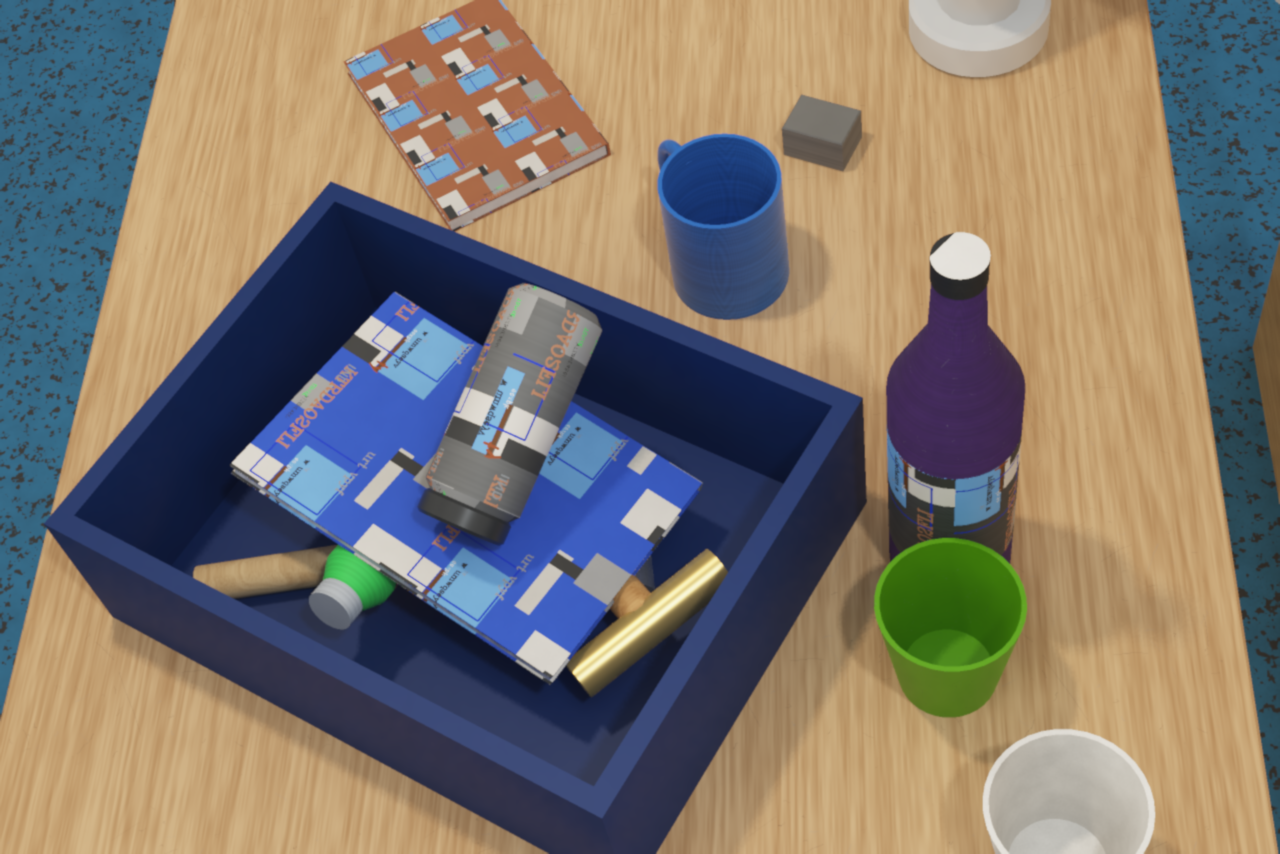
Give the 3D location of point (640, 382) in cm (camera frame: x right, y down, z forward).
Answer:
(0.0, -2.9, 123.7)

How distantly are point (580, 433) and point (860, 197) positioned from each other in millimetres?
312

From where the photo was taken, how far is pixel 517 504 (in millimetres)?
1116

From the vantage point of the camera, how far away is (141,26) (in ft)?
8.477

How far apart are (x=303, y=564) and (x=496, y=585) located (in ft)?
0.507

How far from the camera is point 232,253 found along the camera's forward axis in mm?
1413

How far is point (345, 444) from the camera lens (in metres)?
1.179

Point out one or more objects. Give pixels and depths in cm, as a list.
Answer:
- mug (721,195): 133.6 cm
- jar (509,412): 110.3 cm

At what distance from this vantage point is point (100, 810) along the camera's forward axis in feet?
3.846

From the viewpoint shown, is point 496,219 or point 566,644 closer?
point 566,644

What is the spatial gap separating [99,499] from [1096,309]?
0.666 m

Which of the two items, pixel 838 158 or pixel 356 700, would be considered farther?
pixel 838 158

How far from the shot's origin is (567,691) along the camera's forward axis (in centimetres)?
117.6

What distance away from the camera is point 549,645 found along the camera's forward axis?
1.120 m

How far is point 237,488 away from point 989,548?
20.21 inches

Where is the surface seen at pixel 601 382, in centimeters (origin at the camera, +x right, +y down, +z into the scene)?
(-2.6, -3.0, 126.7)

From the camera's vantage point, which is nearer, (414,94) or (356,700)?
(356,700)

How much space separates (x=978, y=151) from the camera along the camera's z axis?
1.382m
